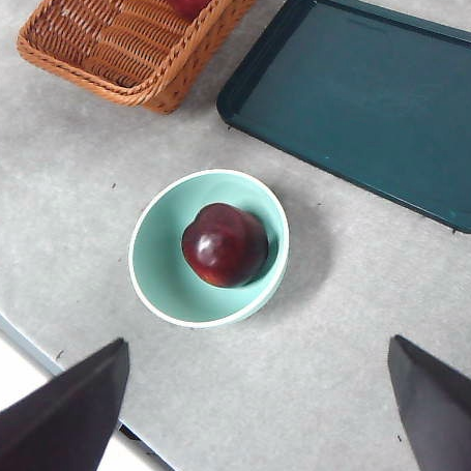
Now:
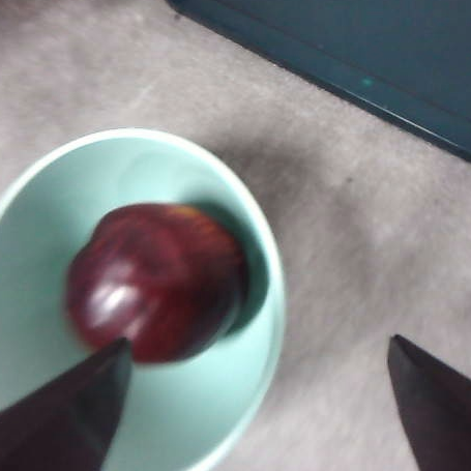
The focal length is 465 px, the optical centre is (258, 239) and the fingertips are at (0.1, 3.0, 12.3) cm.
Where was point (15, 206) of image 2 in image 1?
[154, 207]
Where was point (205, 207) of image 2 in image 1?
[246, 213]
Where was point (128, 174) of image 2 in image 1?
[209, 195]
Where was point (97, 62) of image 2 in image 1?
[183, 149]
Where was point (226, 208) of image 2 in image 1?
[257, 213]
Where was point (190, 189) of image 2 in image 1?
[240, 203]
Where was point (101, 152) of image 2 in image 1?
[198, 182]
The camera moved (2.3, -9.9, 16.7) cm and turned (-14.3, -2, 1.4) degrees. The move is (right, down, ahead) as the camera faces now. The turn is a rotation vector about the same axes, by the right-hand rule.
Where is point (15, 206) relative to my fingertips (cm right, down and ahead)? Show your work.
In image 1: (154, 207)
Lens distortion: small
Without the rotation = (154, 207) rotated by (14.3, 2, -1.4) degrees = (164, 89)
Parallax in x = 164 − 15 = 149 px
Pixels from centre = 164 − 258 = -94 px
Depth = (focal length × move right − pixels from centre × move ahead) / parallax = (465 × 2.3 − (-94) × 16.7) / 149 = (1069.5 − (-1569.8)) / 149 = 2639.3 / 149 = 17.7 cm
Right of the camera = (x − centre x) × depth / focal length = (15 − 258) × 17.7 / 465 = -9.2 cm
Down from the camera = (y − centre y) × depth / focal length = (206 − 239) × 17.7 / 465 = -1.3 cm
From the fingertips = (right, down, depth) − fingertips = (-9.2, -1.3, 17.7) − (0.1, 3.0, 12.3) = (-9.3, -4.3, 5.4) cm
Between the fingers? no
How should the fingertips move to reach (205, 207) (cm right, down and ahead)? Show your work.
In image 1: (246, 213)
Lens distortion: small
Without the rotation = (246, 213) rotated by (14.3, 2, -1.4) degrees = (260, 93)
Parallax in y = 93 − 207 = -114 px
Pixels from centre = 93 − 239 = -146 px
Depth = (focal length × move down − pixels from centre × move ahead) / parallax = (465 × (-9.9) − (-146) × 16.7) / (-114) = (-4603.5 − (-2438.2)) / (-114) = -2165.3 / (-114) = 19.0 cm
Right of the camera = (x − centre x) × depth / focal length = (205 − 258) × 19.0 / 465 = -2.2 cm
Down from the camera = (y − centre y) × depth / focal length = (207 − 239) × 19.0 / 465 = -1.3 cm
From the fingertips = (right, down, depth) − fingertips = (-2.2, -1.3, 19.0) − (0.1, 3.0, 12.3) = (-2.3, -4.3, 6.7) cm
Between the fingers? no
